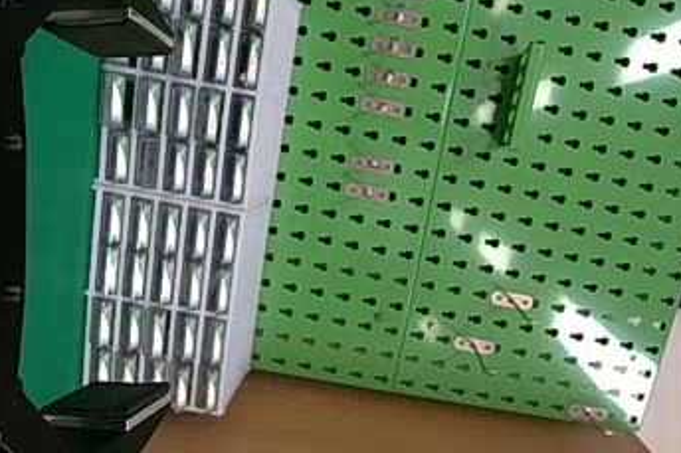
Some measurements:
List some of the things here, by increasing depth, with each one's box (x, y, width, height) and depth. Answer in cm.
- green metal holder: [499, 42, 45, 108]; 70.0 cm
- metal pegboard hook: [366, 30, 54, 29]; 72.9 cm

